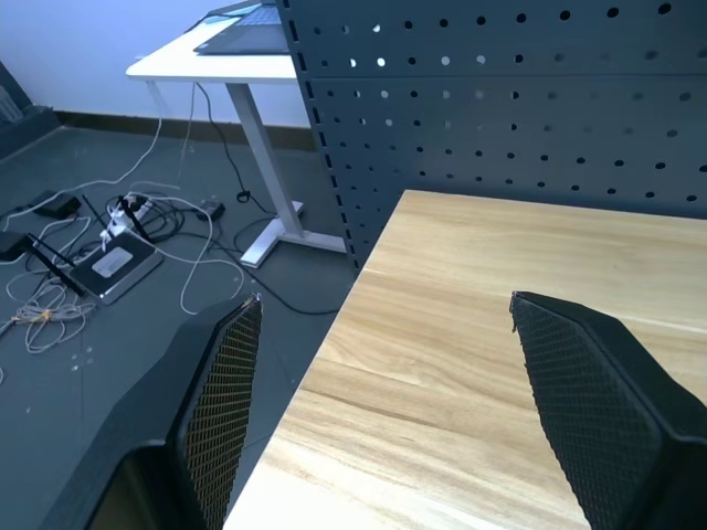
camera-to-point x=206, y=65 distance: 88.1 cm
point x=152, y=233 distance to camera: 166.0 cm
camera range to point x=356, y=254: 57.1 cm
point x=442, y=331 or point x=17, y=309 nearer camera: point x=442, y=331
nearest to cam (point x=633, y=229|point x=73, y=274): point x=633, y=229
